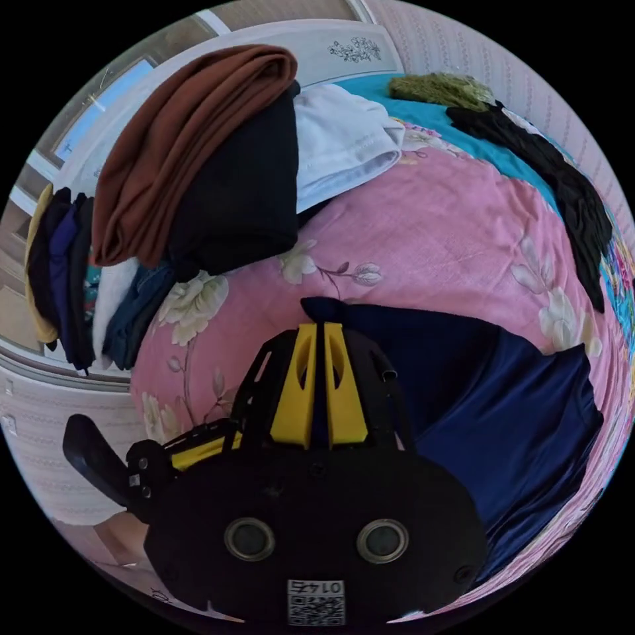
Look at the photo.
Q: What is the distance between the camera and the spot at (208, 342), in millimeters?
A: About 190 mm.
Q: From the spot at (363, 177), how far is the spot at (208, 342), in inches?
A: Roughly 9 in in a straight line.
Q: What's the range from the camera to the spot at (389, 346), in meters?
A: 0.13 m, roughly.
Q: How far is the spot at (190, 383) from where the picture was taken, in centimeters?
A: 18 cm, roughly.
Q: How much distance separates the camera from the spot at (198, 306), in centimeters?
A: The depth is 21 cm.
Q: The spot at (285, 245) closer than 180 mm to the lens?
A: yes
